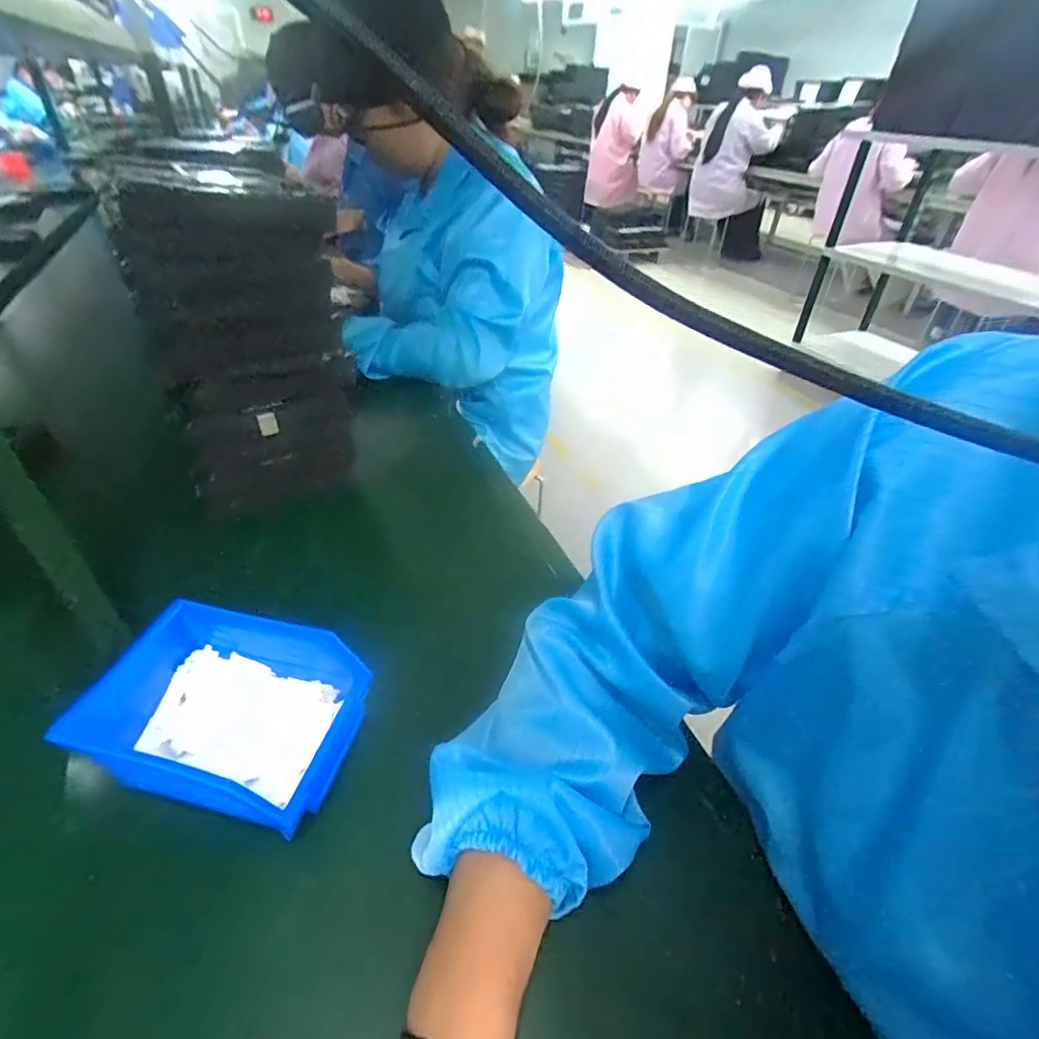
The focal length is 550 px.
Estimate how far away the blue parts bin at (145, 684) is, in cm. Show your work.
Opposite edges: (59, 716), (325, 800)
Real size ≈ 18.3 cm
Size in the image = √((325 - 59)² + (800 - 716)²) = 279 px
Depth = focal length · real size / size in the image = 550 · 18.3 / 279 = 36.1 cm
